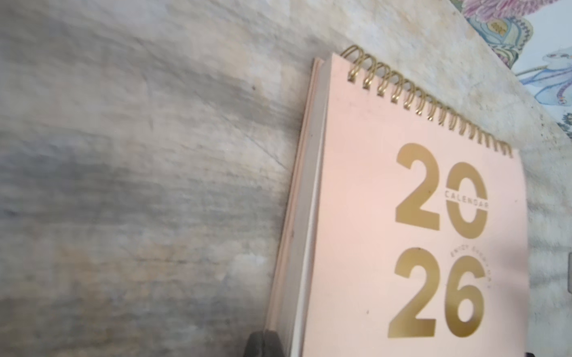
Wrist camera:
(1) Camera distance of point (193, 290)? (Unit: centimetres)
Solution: 8
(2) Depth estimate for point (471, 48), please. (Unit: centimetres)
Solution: 24
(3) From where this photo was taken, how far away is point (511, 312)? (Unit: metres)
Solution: 0.16
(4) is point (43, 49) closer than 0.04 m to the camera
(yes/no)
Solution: no
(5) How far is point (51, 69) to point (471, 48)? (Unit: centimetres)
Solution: 28
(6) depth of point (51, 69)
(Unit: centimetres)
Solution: 7
